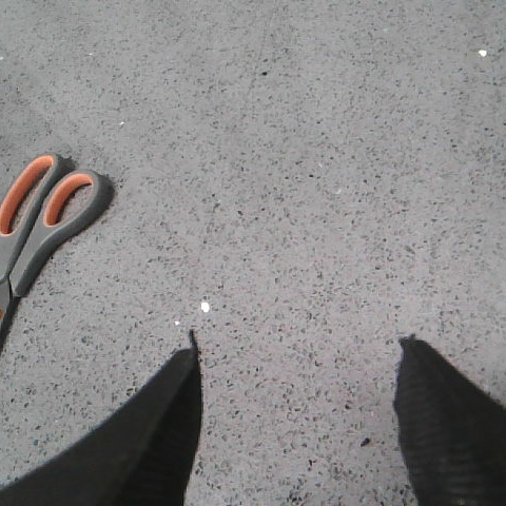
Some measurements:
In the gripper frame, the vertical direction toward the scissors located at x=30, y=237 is down.
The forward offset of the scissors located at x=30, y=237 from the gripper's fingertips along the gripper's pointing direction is 221 millimeters.
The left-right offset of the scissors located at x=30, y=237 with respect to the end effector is 174 millimeters left.
